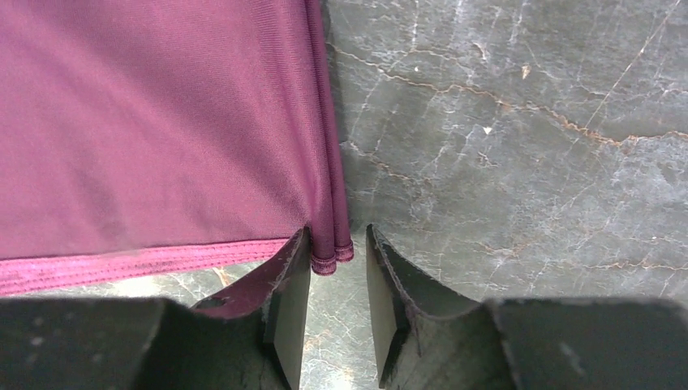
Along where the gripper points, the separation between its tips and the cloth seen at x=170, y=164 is 0.020 metres.
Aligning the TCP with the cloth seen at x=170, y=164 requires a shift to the left.
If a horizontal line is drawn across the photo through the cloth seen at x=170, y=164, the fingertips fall below it.
